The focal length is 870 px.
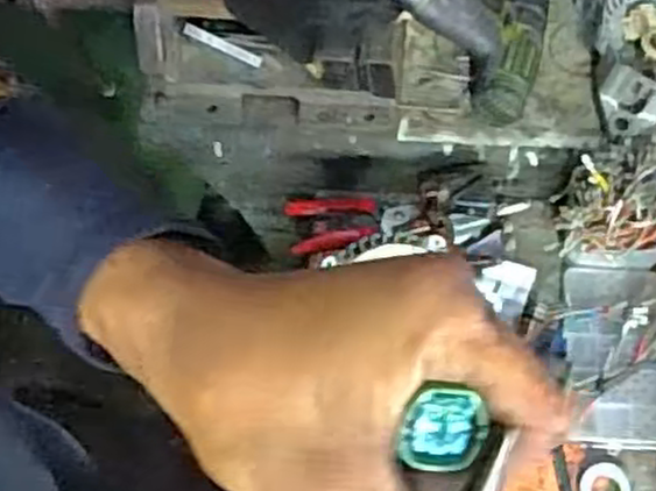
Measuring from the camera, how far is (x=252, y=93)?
0.90 meters

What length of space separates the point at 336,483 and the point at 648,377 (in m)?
0.68

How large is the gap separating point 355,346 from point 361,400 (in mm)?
14

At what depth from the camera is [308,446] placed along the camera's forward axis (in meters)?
0.24

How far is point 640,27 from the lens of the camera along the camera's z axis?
862mm

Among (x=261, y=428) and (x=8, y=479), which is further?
(x=8, y=479)

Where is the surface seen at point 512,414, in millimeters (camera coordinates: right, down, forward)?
(50, 46, 232)

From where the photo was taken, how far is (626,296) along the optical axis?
34.13 inches

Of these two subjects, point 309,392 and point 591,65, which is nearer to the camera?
point 309,392

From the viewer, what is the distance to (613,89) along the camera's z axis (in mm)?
844

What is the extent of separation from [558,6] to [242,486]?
0.80m

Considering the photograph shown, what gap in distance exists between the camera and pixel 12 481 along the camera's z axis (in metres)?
0.40

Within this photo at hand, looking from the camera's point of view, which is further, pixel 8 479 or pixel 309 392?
pixel 8 479

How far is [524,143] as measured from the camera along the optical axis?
2.886 feet

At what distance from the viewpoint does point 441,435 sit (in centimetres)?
24.0

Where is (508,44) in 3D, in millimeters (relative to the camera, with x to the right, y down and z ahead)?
(182, -203, 854)

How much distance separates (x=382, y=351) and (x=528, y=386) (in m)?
0.04

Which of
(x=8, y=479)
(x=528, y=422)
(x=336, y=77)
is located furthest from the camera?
(x=336, y=77)

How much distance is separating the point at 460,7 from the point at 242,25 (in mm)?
222

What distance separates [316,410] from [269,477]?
2.3 cm

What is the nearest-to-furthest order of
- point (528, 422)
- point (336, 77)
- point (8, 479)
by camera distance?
point (528, 422)
point (8, 479)
point (336, 77)

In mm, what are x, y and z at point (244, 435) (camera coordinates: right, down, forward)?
(-21, 51, 243)

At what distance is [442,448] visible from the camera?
24.0 centimetres
